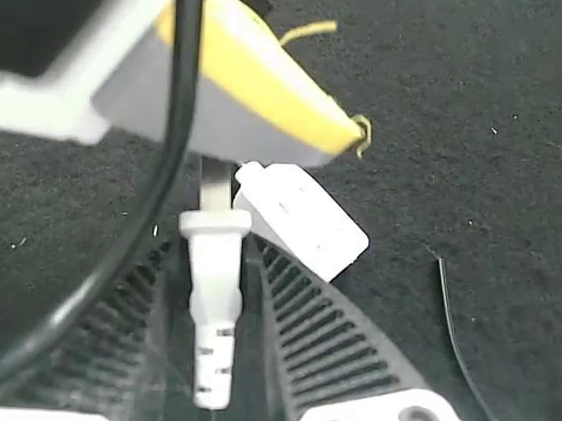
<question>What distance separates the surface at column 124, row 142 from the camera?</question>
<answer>~8.4in</answer>
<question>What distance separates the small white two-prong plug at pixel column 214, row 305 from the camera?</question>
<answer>~4.8in</answer>
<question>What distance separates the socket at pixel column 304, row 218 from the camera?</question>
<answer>~7.9in</answer>
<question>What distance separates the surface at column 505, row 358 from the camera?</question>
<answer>~8.7in</answer>
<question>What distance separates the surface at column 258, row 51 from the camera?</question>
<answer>~3.8in</answer>
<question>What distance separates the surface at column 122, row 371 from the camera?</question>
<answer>~3.4in</answer>
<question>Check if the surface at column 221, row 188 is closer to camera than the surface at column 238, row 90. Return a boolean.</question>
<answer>false</answer>
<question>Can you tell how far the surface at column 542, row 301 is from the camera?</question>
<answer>~9.4in</answer>
